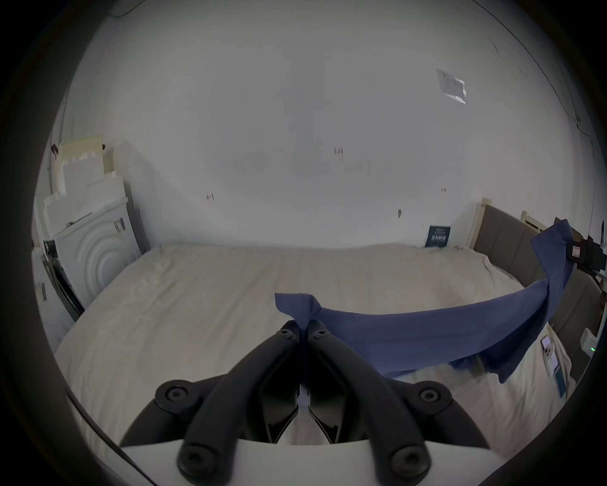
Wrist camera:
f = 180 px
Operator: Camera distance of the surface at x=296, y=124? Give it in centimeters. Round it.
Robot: 68 cm
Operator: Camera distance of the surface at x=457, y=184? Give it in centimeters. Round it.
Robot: 73 cm
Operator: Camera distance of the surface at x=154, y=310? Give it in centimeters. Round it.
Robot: 43 cm
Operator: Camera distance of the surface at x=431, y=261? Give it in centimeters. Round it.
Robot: 71 cm
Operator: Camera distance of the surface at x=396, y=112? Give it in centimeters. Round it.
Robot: 61 cm
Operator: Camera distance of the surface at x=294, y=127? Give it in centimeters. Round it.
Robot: 68 cm
